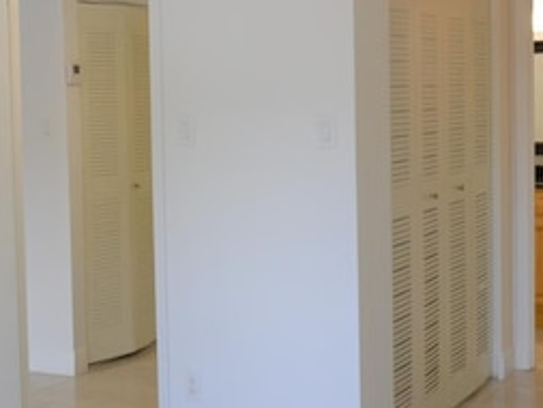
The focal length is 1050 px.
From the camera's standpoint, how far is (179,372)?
167 inches

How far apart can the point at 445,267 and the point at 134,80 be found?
84.1 inches

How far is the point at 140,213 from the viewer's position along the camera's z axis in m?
5.96

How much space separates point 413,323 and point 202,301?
93cm

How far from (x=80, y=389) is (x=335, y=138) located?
7.53ft

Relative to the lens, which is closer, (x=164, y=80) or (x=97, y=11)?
(x=164, y=80)

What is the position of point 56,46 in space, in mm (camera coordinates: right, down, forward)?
(-1137, -834, 5456)

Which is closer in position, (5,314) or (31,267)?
(5,314)

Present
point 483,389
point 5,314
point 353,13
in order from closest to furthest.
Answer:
1. point 353,13
2. point 5,314
3. point 483,389

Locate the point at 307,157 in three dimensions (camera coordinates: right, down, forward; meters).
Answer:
(0.13, -0.17, 3.87)

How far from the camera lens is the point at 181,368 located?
13.9 ft

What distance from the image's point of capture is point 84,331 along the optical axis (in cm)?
567

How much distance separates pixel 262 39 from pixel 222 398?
1.41 m

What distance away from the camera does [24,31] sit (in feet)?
18.2

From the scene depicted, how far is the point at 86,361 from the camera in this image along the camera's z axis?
18.7 feet

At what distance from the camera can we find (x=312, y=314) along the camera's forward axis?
155 inches

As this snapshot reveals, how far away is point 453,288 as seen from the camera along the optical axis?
16.3ft

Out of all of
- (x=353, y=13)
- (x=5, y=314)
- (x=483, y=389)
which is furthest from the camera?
(x=483, y=389)

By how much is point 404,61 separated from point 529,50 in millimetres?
1427

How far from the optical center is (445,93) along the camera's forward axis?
15.6ft

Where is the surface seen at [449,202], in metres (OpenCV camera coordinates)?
(0.81, -0.01, 4.85)

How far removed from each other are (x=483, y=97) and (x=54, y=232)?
2341mm
